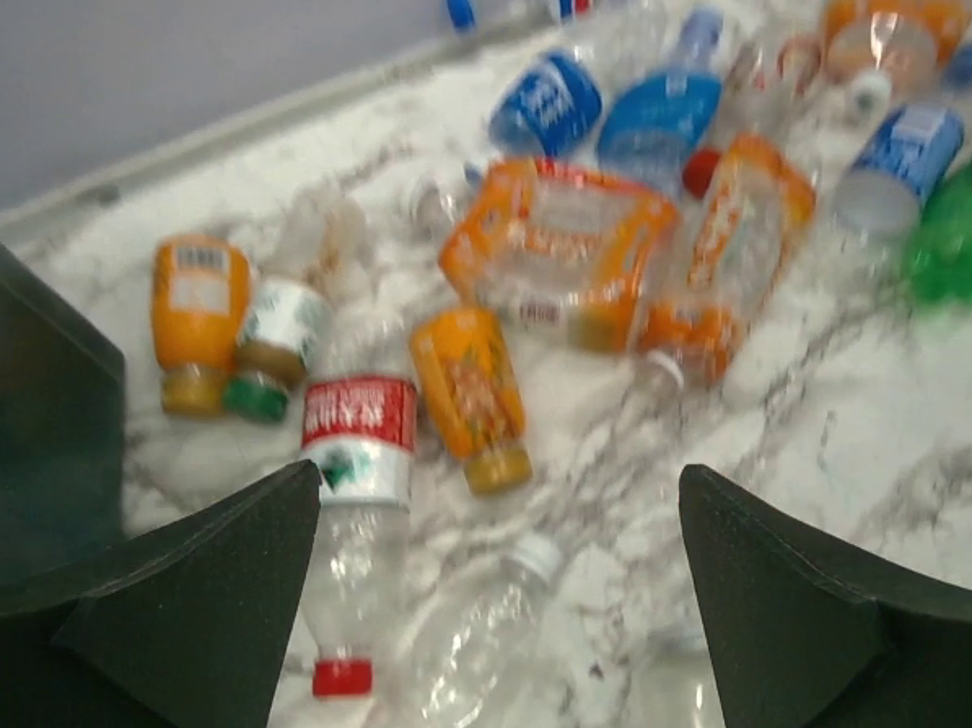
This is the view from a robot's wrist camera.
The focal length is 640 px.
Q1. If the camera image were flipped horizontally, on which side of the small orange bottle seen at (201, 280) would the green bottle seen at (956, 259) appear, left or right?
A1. left

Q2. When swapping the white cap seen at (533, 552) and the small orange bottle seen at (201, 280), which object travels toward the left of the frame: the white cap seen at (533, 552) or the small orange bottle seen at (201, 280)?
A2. the white cap

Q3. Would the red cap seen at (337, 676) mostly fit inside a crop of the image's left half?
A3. yes

